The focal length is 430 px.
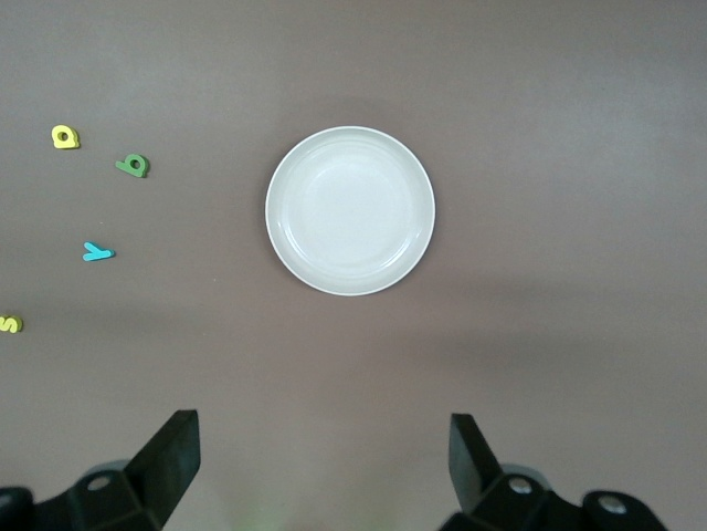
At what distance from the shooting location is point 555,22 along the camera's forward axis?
482mm

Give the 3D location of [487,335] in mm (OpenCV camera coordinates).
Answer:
(174, 90, 564)

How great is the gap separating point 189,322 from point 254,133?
0.831ft

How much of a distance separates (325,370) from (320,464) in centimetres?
14.6

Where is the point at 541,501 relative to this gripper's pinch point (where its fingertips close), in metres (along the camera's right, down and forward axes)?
(0.054, -0.005, -0.065)

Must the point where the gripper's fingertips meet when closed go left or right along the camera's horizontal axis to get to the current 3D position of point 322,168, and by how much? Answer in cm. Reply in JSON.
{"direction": "left", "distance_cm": 3.0}

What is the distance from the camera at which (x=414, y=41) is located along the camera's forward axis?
0.483 m

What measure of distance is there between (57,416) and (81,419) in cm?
3.1

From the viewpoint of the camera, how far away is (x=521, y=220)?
531mm

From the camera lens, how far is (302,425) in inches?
23.18

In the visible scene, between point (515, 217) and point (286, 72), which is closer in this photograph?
point (286, 72)

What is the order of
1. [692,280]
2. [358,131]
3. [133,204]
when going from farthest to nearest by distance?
1. [692,280]
2. [133,204]
3. [358,131]

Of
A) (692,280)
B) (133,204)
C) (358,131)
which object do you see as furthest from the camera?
(692,280)

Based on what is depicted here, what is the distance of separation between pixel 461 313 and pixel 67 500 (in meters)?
0.500

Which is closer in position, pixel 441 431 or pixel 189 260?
pixel 189 260

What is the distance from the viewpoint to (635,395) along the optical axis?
1.928ft

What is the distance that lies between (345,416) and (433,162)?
1.168ft

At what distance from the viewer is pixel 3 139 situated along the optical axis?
49.5 centimetres

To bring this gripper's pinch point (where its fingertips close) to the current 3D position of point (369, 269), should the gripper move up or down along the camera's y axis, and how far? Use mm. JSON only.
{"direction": "up", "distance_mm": 57}

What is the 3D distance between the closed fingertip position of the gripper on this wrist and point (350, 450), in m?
0.479

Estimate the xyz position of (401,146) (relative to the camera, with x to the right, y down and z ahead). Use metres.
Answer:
(0.051, -0.137, 0.485)

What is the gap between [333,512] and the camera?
62.3 centimetres

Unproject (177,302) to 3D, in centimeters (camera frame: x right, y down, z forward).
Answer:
(-22.9, 4.5, 54.5)

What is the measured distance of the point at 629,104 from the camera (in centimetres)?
50.3

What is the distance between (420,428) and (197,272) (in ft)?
1.201

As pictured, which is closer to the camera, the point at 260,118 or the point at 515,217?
the point at 260,118

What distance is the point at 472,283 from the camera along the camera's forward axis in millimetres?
548
